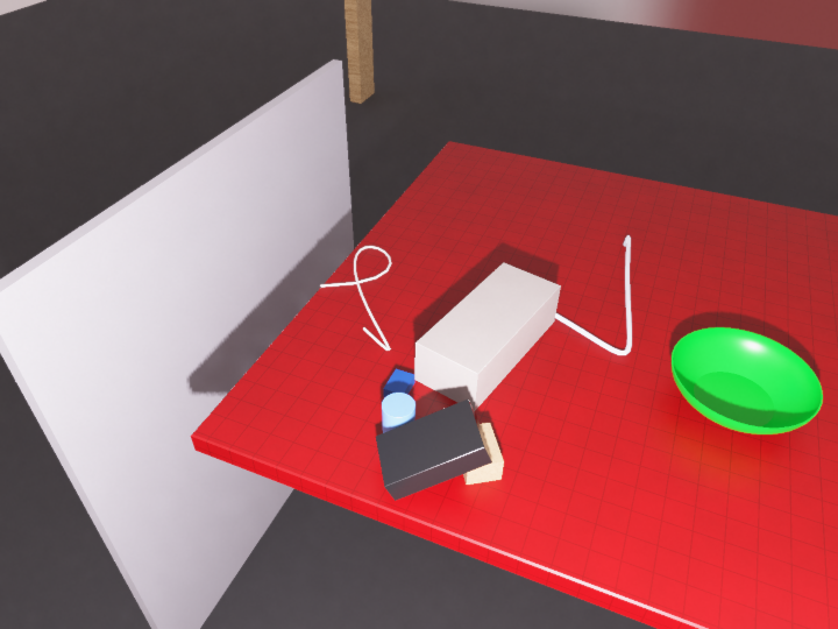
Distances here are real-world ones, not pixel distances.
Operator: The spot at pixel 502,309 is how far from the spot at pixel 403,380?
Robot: ~154 mm
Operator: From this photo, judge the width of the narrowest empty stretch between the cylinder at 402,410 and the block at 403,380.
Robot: ~23 mm
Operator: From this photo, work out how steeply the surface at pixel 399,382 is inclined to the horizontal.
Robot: ~0°
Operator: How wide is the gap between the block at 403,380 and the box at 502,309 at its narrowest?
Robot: ~4 mm
